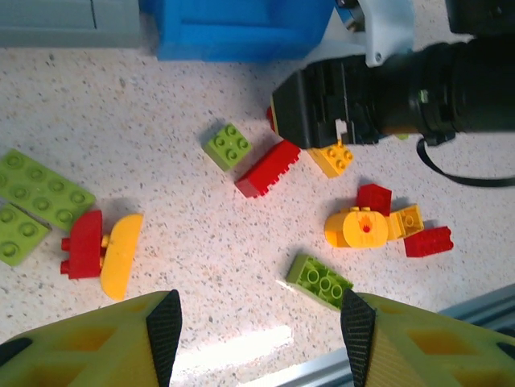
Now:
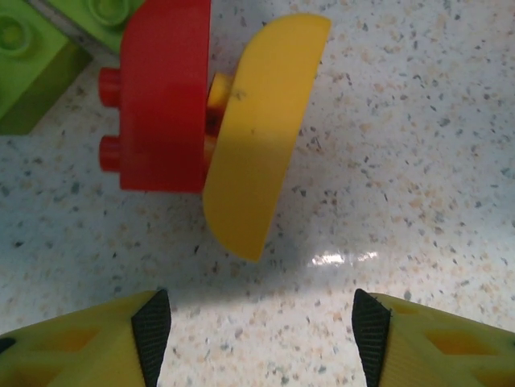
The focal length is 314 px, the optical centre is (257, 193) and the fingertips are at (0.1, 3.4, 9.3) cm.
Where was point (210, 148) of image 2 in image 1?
[102, 261]
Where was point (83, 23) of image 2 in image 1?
[52, 221]
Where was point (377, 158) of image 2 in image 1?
[183, 255]
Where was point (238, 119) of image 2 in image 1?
[112, 250]
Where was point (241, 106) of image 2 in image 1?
[112, 246]
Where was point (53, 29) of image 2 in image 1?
[40, 224]
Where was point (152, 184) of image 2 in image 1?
[81, 276]
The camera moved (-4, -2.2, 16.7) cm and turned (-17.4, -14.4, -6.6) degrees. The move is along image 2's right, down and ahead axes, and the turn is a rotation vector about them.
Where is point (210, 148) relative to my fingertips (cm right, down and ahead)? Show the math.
Same point in image 1: (102, 261)
Lens distortion: small, but the point shifts too little to triangulate reliably
Estimated depth ~ 7.7 cm
Right of the camera = (x - centre x) * depth / focal length = (210 - 257) * 7.7 / 314 = -1.2 cm
Down from the camera = (y - centre y) * depth / focal length = (148 - 193) * 7.7 / 314 = -1.1 cm
Offset = (right, down, depth) - fingertips = (-1.2, -1.1, 7.7) - (0.1, 3.4, 9.3) = (-1.3, -4.5, -1.6) cm
Would closing now pinch that exact spot? no
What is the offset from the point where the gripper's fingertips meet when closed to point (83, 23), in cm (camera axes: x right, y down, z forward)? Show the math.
Same point in image 1: (52, 221)
Lens distortion: small
Without the rotation = (52, 221) rotated by (17.4, 14.4, 6.6) degrees = (150, 109)
Shift in y = 109 - 23 = 86 px
Pixels from centre = 109 - 193 = -84 px
Depth = (focal length * move down - pixels from centre * move ahead) / shift = (314 * (-2.2) - (-84) * 16.7) / 86 = (-690.8 - (-1402.8)) / 86 = 712 / 86 = 8.3 cm
Right of the camera = (x - centre x) * depth / focal length = (83 - 257) * 8.3 / 314 = -4.6 cm
Down from the camera = (y - centre y) * depth / focal length = (23 - 193) * 8.3 / 314 = -4.5 cm
Offset = (right, down, depth) - fingertips = (-4.6, -4.5, 8.3) - (0.1, 3.4, 9.3) = (-4.7, -7.9, -1.0) cm
Would closing now pinch that exact spot? no
